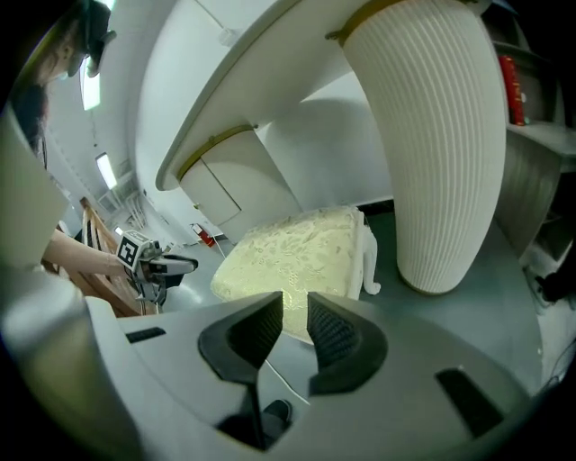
**Question:** What's the length of the vector from the spot at (x=253, y=341) to the spot at (x=249, y=312)? Report lengths in cm.
**Answer:** 2.4 centimetres

**Question:** What distance separates the spot at (x=197, y=154) from the camera? Report lengths in cm.
**Answer:** 33.0 centimetres

**Question:** Along the viewing direction, how far away is the spot at (x=247, y=144)? Report lengths in cm.
**Answer:** 40.4 centimetres

**Question:** does the spot at (x=185, y=164) sit closer to the lens than the spot at (x=262, y=161) does
**Answer:** Yep

**Question:** does the spot at (x=188, y=154) sit further than 24 centimetres away from the lens
**Answer:** Yep

